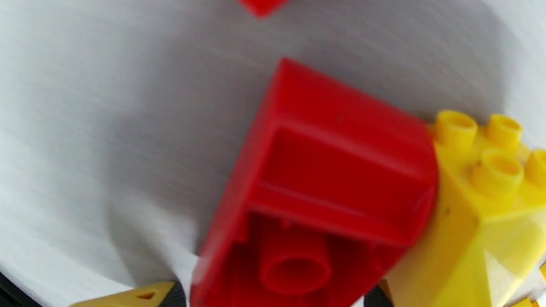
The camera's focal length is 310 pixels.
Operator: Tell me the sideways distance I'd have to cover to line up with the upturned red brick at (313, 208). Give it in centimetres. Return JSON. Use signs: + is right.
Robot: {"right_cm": 0.4}
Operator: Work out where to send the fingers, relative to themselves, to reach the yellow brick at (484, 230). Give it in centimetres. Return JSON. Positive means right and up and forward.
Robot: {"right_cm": 2.9, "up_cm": 5.9, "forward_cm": -3.3}
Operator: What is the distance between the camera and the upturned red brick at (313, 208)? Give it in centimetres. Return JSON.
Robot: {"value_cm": 4.2}
